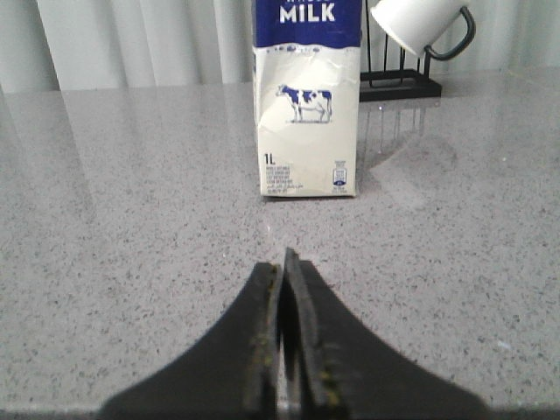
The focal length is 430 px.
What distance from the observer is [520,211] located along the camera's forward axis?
0.987 ft

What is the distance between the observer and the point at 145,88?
74.3cm

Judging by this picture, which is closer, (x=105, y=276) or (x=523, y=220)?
(x=105, y=276)

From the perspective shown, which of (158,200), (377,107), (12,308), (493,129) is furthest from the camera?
(377,107)

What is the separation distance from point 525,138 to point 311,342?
427mm

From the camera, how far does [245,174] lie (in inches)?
15.26

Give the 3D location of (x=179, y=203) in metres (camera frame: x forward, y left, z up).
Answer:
(0.343, 0.081, -0.010)

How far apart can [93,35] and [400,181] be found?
0.60m

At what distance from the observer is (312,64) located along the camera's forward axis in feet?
0.95

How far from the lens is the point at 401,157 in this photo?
15.75 inches

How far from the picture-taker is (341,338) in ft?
0.25

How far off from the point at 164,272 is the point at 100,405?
0.294 ft

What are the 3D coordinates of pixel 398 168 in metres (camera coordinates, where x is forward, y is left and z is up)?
(0.380, -0.104, 0.020)

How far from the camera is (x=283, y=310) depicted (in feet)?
0.36

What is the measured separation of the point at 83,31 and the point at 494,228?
698 millimetres

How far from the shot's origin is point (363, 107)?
22.08 inches

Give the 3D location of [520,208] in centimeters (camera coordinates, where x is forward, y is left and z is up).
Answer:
(30.3, -16.8, -1.3)

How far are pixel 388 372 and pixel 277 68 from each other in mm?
251

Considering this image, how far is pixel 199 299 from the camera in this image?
0.771ft

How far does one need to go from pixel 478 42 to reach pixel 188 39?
485 millimetres

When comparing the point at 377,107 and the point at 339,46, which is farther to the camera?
the point at 377,107

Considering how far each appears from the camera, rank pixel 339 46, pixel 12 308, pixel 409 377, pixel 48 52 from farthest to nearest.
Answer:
pixel 48 52
pixel 339 46
pixel 12 308
pixel 409 377

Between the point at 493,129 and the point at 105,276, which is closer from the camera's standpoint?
the point at 105,276
